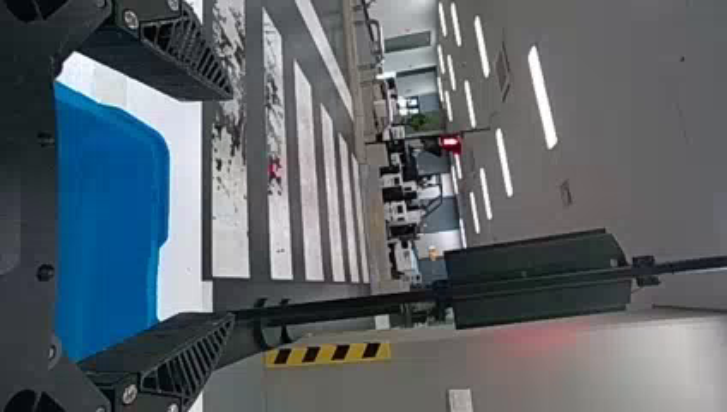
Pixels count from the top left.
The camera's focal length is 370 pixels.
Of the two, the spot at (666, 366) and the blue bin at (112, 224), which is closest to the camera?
It's the blue bin at (112, 224).
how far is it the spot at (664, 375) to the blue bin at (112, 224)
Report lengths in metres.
Just about 2.544 metres.
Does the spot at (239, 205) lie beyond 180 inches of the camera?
nope
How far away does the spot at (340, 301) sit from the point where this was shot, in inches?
The camera is 62.1 inches from the spot at (340, 301).
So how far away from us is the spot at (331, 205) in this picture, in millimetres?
4493 millimetres from the camera.
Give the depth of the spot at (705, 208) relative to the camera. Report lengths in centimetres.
I'd say 211.1 centimetres.
